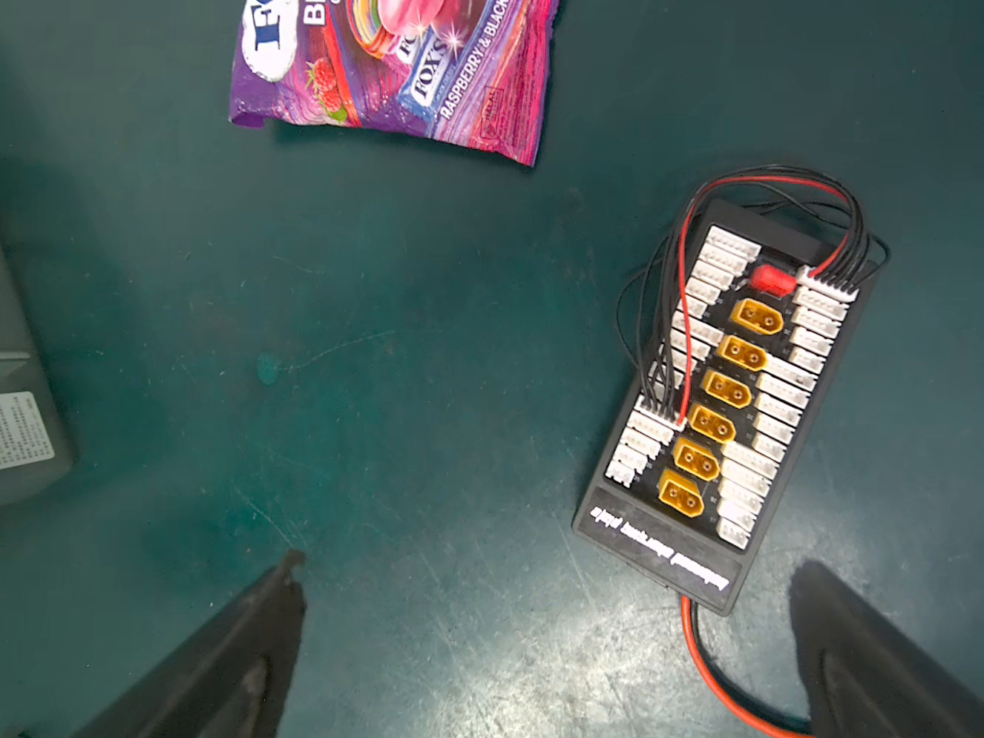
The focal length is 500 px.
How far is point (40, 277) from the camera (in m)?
0.276
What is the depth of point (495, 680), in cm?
22.0
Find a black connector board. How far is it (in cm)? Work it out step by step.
Location: (652, 506)
Endpoints: (646, 573), (795, 231)
Size in the image = sqrt((795 - 646)^2 + (573 - 231)^2) = 373 px
Real size ≈ 13.6 cm
Distance from the camera = focal length * real size / size in the image = 500 * 13.6 / 373 = 18.2 cm
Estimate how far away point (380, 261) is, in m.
0.242
